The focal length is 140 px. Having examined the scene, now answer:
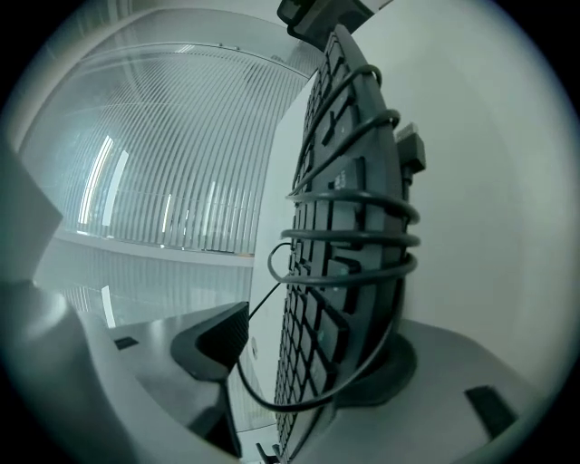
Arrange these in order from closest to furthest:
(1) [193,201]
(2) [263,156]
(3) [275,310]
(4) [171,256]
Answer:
(3) [275,310] < (4) [171,256] < (1) [193,201] < (2) [263,156]

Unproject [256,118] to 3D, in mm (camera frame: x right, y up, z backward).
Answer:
(-127, 443, -418)

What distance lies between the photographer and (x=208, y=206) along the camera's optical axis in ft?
1.189

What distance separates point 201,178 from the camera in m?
0.351

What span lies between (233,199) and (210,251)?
0.552 ft

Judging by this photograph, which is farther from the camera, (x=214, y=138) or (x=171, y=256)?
(x=214, y=138)

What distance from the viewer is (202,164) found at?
13.80 inches

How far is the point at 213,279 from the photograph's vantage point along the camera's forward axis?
365 millimetres

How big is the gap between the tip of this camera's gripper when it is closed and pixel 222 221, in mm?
349

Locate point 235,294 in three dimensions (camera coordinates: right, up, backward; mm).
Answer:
(-173, -185, -392)

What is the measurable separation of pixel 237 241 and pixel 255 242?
0.053 m

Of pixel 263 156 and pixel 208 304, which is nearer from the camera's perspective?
pixel 208 304

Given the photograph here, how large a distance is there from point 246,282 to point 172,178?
1.279 ft

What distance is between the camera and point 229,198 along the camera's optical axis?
0.389 metres

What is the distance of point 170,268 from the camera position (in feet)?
1.021

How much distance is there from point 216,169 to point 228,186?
0.067m

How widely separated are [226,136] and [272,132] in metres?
0.173

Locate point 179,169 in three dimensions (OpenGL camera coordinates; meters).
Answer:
(-0.331, 0.195, -0.321)

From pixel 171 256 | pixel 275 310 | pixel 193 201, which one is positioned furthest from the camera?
pixel 193 201

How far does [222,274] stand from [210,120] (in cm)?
51.5

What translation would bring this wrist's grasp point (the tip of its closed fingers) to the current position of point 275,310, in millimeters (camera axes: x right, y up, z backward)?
(-23, -93, -138)

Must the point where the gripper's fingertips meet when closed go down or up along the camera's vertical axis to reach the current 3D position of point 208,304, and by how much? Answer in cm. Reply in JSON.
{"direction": "down", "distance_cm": 16.2}

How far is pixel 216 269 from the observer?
0.369m

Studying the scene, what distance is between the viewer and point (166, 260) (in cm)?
30.5

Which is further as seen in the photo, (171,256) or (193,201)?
(193,201)

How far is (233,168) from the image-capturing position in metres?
0.391
